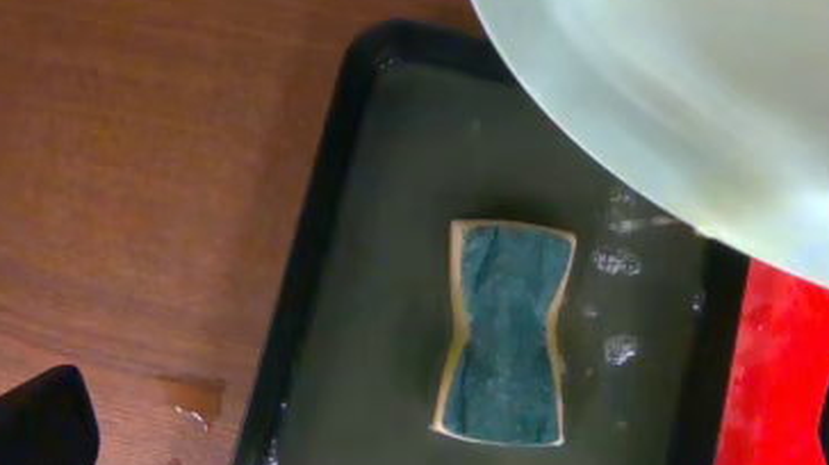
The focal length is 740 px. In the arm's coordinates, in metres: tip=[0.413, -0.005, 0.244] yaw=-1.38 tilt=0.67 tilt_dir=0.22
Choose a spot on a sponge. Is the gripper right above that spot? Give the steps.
Sponge: pixel (499, 397)
Where the gripper would land: (472, 331)
Gap right in the image ≈ 0.011 m
Gap up in the image ≈ -0.027 m
Image right, in the arm's axes = (cos(yaw), sin(yaw)) = (cos(-1.38), sin(-1.38)) = (0.190, -0.982)
Image up, in the arm's axes = (-sin(yaw), cos(yaw)) = (0.982, 0.190)
Move = gap right * image right + gap up * image up = 0.011 * (0.190, -0.982) + (-0.027) * (0.982, 0.190) = (-0.024, -0.016) m
Target = tip + move = (0.413, -0.005) + (-0.024, -0.016) = (0.389, -0.021) m
Distance to move = sqrt((-0.024)^2 + (-0.016)^2) = 0.029 m
Lined up (within 0.02 m)? 0.029 >= 0.02, so no
